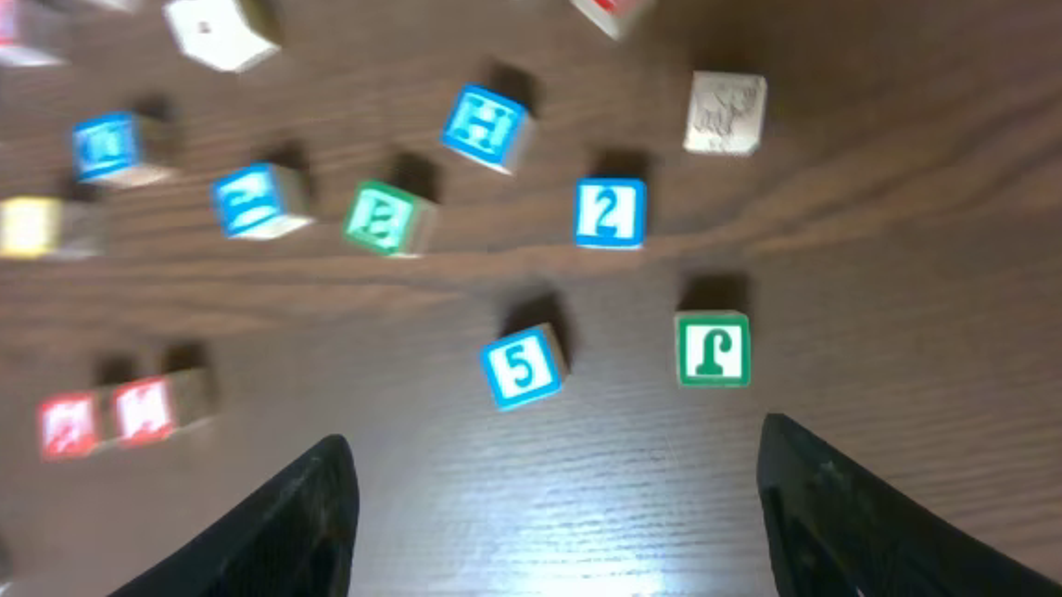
**What's the actual width across the green cube at [714, 349]?**
That'd be about 3.0 cm.

**How far is the blue-lettered block at [486, 134] to the green cube at [714, 349]?**
Looks like 13.9 cm.

